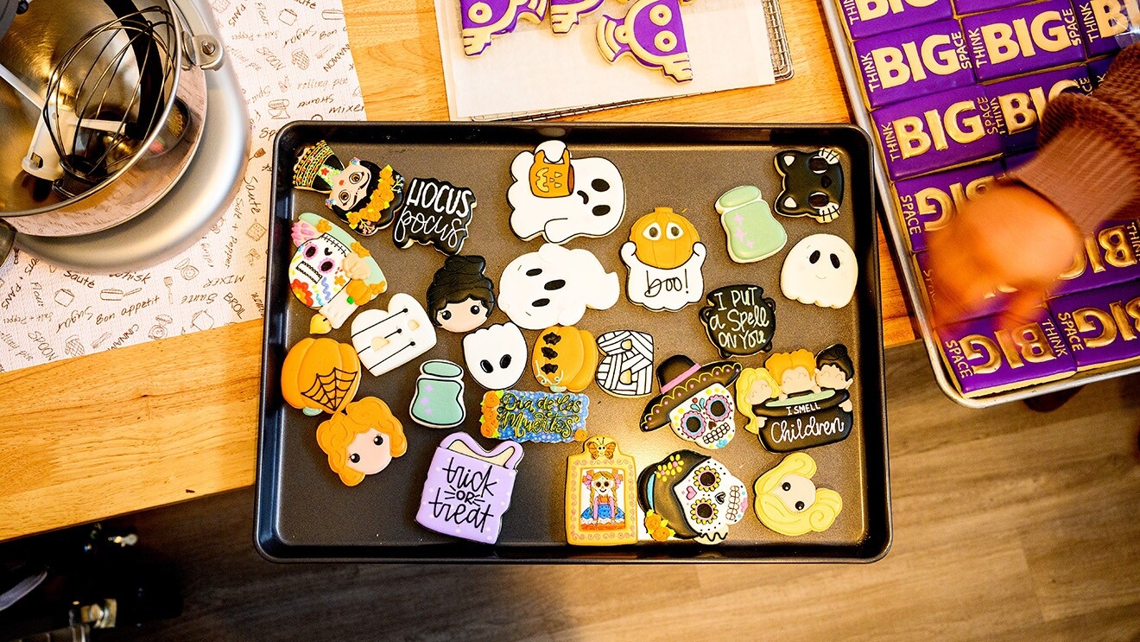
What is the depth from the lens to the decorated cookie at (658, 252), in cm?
75.0
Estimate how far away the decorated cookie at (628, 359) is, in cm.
74.1
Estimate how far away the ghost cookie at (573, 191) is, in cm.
76.2
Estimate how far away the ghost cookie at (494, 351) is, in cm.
74.3
